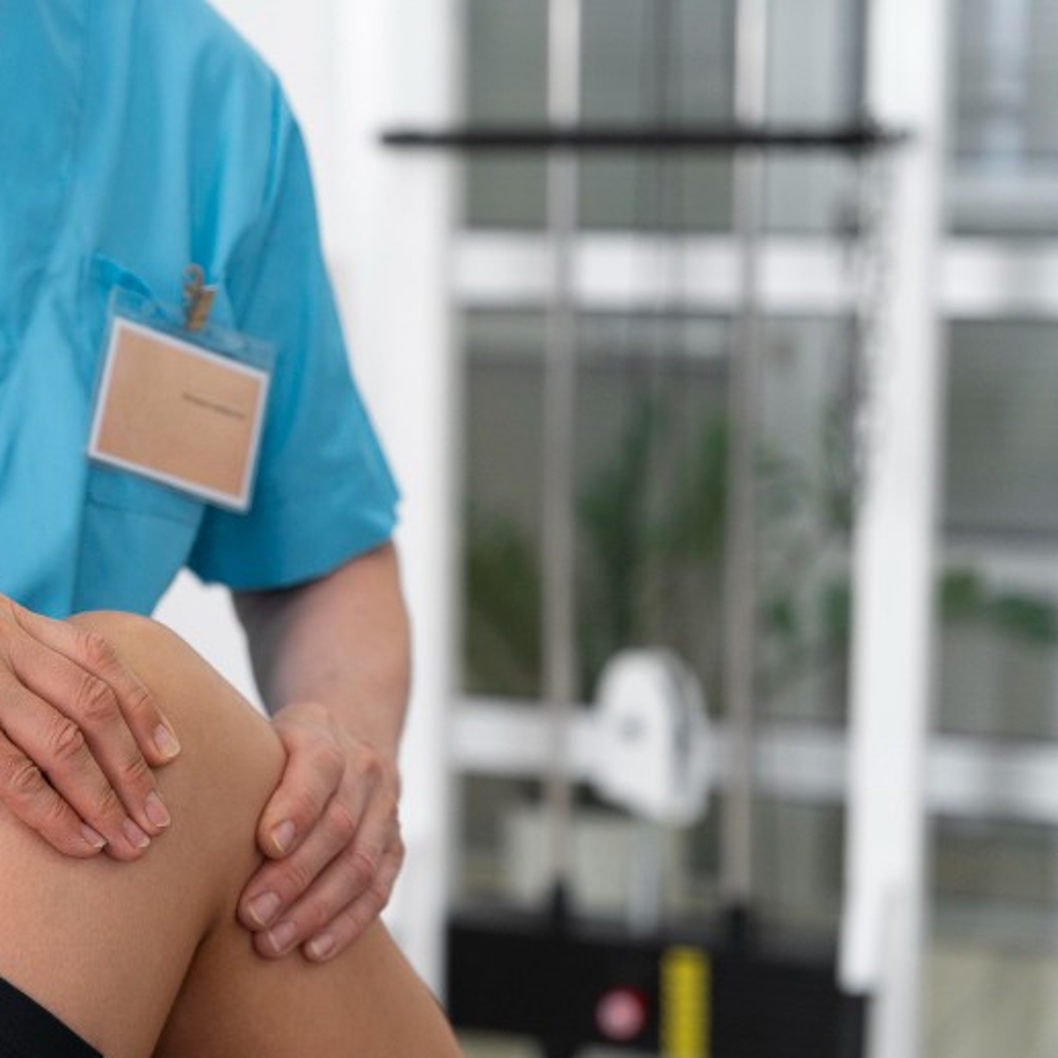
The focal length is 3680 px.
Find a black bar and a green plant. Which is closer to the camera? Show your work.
Black bar: at (650, 136), depth: about 357.2 cm
Green plant: at (683, 566), depth: about 398.2 cm
Depths: 357.2 < 398.2
Closer: black bar
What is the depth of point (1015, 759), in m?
3.884
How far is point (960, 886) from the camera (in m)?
3.938
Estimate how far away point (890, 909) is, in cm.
362.3
